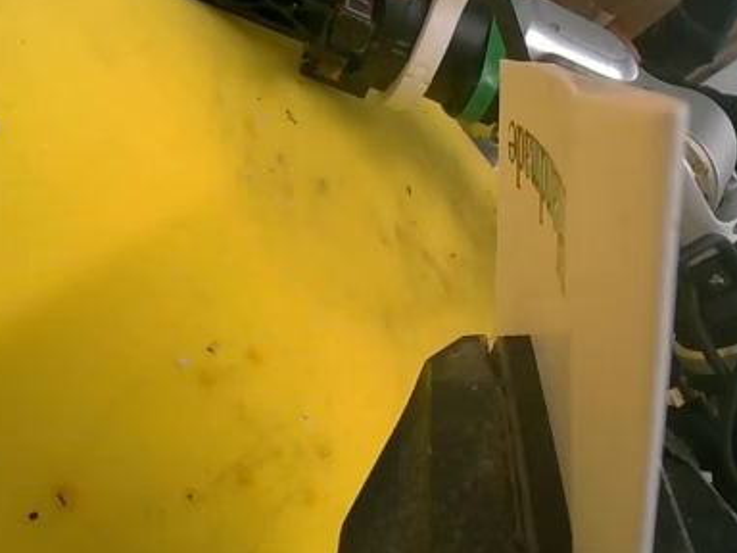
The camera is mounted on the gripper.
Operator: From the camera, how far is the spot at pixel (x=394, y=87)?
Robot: It's about 245 mm away.
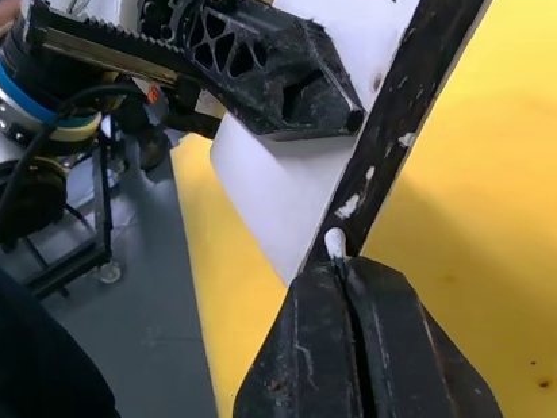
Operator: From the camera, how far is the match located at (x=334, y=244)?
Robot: It's about 102 mm away.
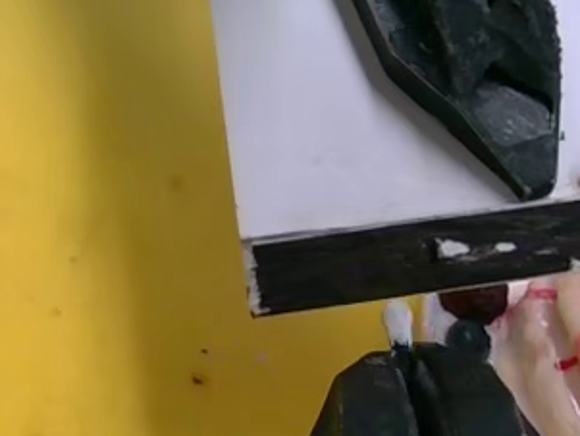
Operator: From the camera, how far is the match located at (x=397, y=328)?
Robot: It's about 104 mm away.
